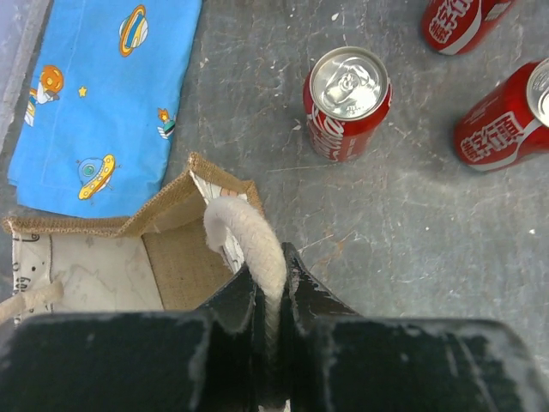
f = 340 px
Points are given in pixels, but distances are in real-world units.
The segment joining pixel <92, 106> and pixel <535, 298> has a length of 19.4 inches.
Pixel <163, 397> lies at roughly 1.2 inches from the camera.
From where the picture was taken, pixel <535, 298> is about 12.2 inches away.
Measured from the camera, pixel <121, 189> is 14.1 inches away.
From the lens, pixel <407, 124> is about 13.2 inches away.
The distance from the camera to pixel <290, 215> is 13.5 inches.
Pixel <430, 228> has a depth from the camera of 12.8 inches.
